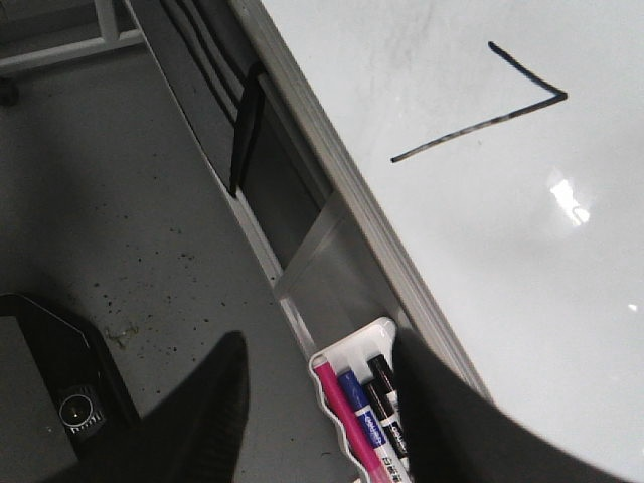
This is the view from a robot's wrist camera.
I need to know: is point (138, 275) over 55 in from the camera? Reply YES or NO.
NO.
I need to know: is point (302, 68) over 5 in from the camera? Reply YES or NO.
YES.
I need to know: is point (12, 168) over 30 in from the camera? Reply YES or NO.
YES.
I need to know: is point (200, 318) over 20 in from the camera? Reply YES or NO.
YES.
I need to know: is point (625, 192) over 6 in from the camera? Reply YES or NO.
YES.
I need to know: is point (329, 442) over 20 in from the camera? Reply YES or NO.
YES.
